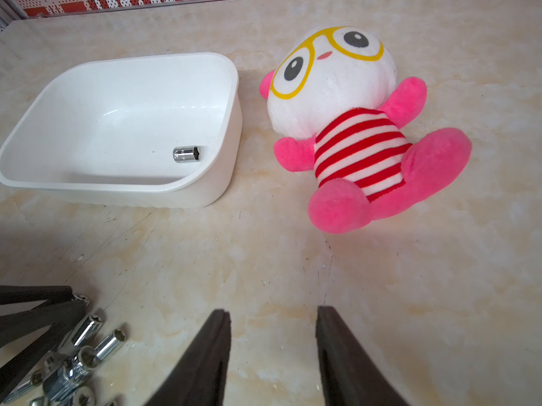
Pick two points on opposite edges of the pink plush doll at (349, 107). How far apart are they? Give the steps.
Real size ≈ 16.5 cm
Edges: (310, 36), (406, 209)
Size in pixels = sqrt((406 - 310)^2 + (209 - 36)^2) = 198 px
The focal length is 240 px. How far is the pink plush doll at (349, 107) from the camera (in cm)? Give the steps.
Depth = focal length * real size / size in pixels = 240 * 16.5 / 198 = 20.0 cm
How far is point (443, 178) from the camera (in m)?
0.160
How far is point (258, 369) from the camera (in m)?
0.184
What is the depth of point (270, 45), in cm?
36.5
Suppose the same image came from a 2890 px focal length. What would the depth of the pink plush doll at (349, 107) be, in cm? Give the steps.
Depth = focal length * real size / size in pixels = 2890 * 16.5 / 198 = 240.8 cm
